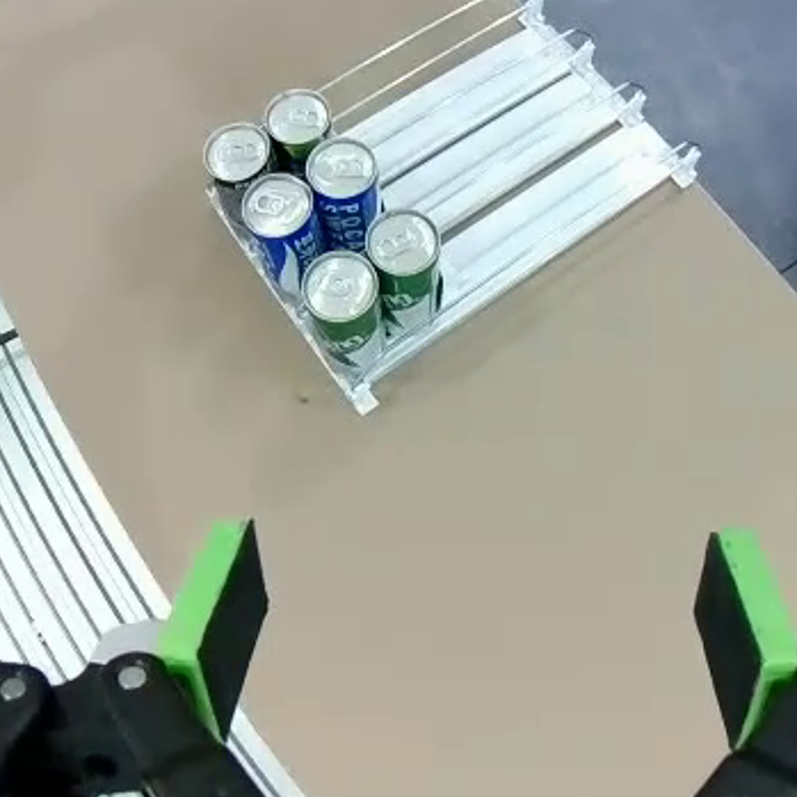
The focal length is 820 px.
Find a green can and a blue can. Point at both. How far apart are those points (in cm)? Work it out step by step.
Green can: at (405, 243), depth ≈ 56.3 cm
Blue can: at (339, 167), depth ≈ 58.0 cm
Difference in the image plane ≈ 7.5 cm
Depth difference = 58.0 - 56.3 = 1.7 cm
Straight-line distance = √(difference in the image plane² + depth difference²) = √(7.5² + 1.7²) = 7.7 cm
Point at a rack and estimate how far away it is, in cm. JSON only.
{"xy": [517, 147], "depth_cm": 75.1}
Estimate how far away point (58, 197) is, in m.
0.72
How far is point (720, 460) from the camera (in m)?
0.66
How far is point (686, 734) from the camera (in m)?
0.58
